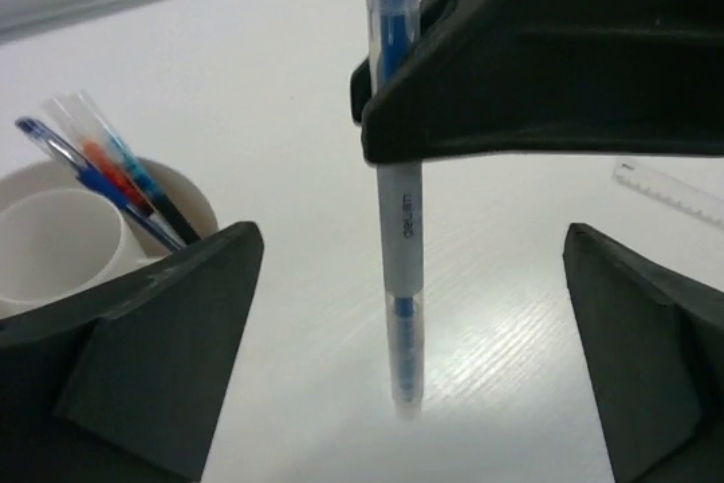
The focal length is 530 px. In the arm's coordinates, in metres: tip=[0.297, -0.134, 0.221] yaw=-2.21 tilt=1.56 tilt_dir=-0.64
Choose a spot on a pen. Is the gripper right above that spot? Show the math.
Pen: at (401, 251)
Where the gripper would land: (409, 233)
Offset right in the picture ≈ -0.004 m
Offset up in the picture ≈ -0.022 m
Picture right, in the arm's axes = (cos(yaw), sin(yaw)) = (cos(-2.21), sin(-2.21)) = (-0.597, -0.803)
Picture up, in the arm's axes = (-sin(yaw), cos(yaw)) = (0.803, -0.597)
Move = offset right × picture right + offset up × picture up = -0.004 × (-0.597, -0.803) + (-0.022) × (0.803, -0.597) = (-0.015, 0.016) m
Goal = tip + move = (0.297, -0.134) + (-0.015, 0.016) = (0.282, -0.118) m
Distance to move = √((-0.015)² + 0.016²) = 0.022 m
Lined up (within 0.02 m)? 0.022 ≥ 0.02, so no
